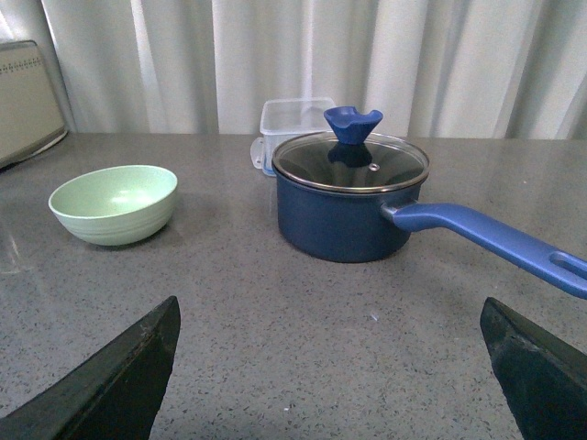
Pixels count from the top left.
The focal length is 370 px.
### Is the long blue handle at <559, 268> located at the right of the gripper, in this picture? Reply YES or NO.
YES

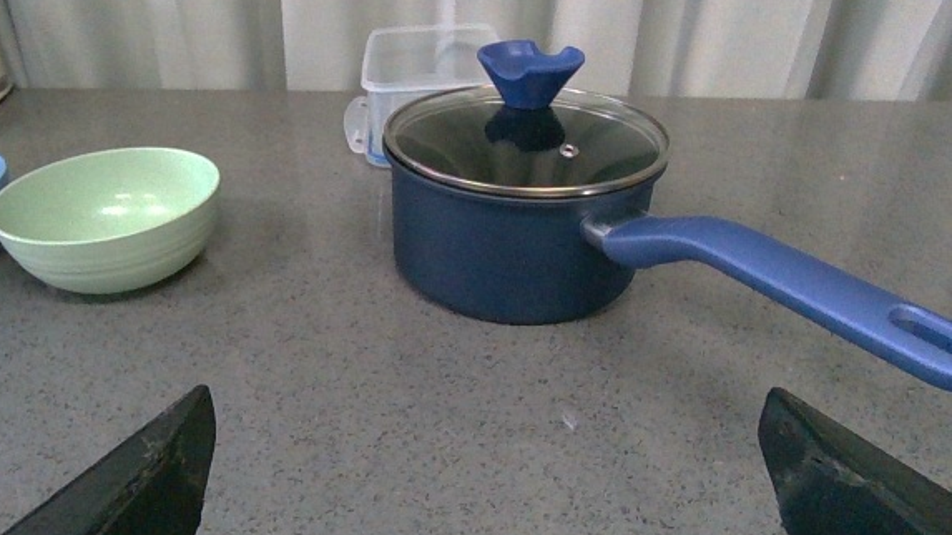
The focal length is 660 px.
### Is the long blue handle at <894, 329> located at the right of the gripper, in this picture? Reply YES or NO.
YES

